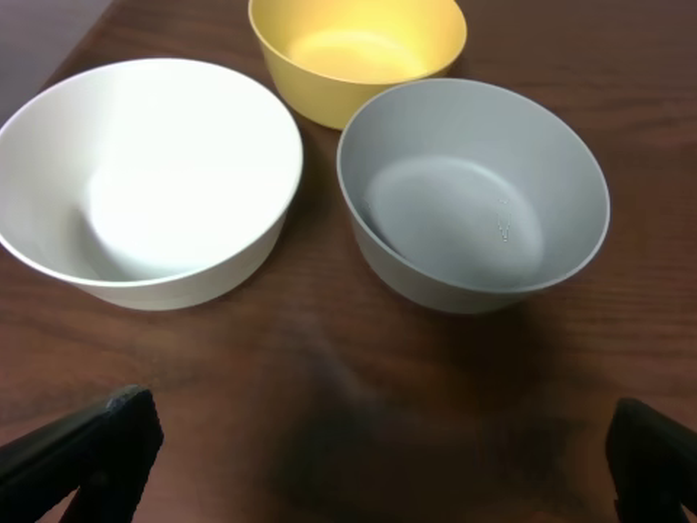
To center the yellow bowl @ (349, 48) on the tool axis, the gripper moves 0.8 in to the left and 2.7 in up.
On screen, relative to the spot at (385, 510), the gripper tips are higher.
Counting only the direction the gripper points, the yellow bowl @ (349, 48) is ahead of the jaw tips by 10.5 in.
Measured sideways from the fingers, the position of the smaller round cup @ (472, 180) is 2.0 in to the right.
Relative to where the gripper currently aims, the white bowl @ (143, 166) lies 4.6 in to the left and 0.7 in up.
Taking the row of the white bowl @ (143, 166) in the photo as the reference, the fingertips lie below it.
